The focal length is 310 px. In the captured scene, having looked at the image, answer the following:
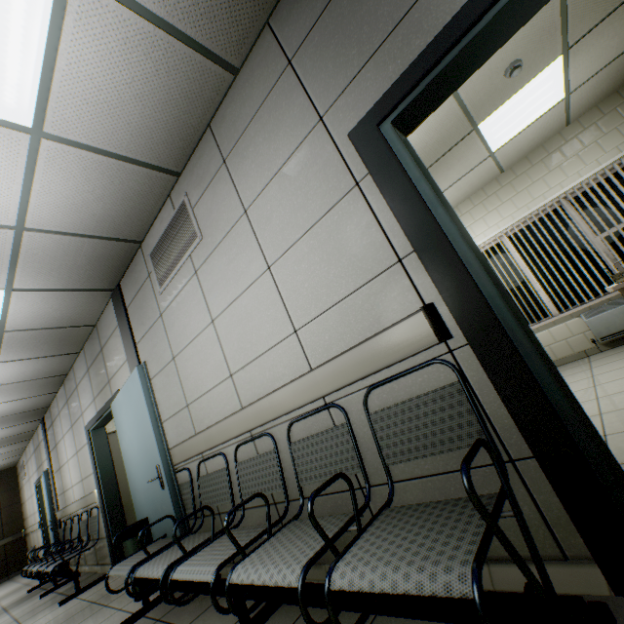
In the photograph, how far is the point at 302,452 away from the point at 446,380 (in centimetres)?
100

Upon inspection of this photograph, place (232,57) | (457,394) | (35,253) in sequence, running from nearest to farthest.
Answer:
(457,394) → (232,57) → (35,253)

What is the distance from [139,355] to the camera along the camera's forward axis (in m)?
3.63

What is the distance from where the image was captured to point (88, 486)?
17.4 feet

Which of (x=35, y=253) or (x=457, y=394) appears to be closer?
(x=457, y=394)

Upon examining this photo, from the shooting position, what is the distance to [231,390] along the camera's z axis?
2.50 metres

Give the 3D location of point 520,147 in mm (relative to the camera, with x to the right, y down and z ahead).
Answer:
(3263, -2575, 4891)

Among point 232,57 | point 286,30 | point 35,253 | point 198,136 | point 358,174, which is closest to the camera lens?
point 358,174

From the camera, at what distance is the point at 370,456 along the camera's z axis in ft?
5.58

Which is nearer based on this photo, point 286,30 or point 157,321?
point 286,30

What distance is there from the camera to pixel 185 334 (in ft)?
9.60

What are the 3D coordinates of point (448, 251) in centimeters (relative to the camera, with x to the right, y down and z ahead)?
(60, -27, 137)

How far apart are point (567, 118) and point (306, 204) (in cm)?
529

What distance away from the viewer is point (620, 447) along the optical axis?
1.97 meters

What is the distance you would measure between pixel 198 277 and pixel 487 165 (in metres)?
4.87

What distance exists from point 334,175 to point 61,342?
4947 mm

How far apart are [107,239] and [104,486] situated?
3.97 m

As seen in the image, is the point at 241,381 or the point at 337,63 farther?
the point at 241,381

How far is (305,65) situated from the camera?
6.08 feet

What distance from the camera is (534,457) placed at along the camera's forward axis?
1.21 meters

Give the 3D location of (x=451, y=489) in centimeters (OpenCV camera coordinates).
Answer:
(64, 82, 143)

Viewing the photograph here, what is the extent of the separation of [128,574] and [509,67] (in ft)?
18.5

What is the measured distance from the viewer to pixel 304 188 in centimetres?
191
